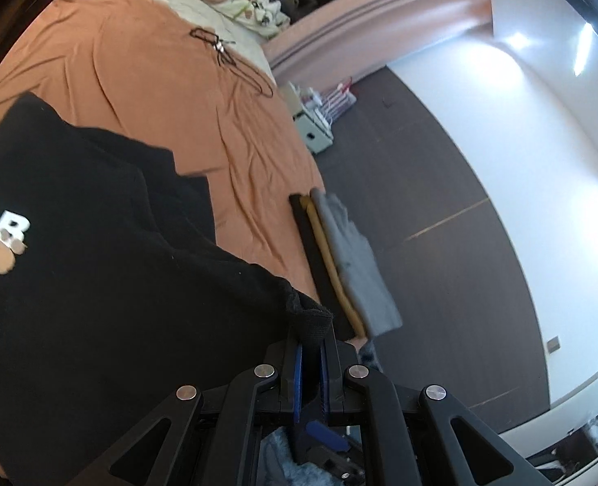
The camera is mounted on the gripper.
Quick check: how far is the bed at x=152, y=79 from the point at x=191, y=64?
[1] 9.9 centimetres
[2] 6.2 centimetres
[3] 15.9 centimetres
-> [3] 15.9 centimetres
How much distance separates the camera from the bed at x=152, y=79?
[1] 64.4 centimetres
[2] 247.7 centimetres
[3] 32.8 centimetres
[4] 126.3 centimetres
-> [3] 32.8 centimetres
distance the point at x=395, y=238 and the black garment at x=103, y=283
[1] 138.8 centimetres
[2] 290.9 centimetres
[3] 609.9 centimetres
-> [1] 138.8 centimetres
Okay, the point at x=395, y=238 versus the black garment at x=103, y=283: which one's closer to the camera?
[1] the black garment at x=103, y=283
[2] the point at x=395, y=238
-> [1] the black garment at x=103, y=283
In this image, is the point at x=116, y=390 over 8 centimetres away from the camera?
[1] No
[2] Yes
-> [2] Yes
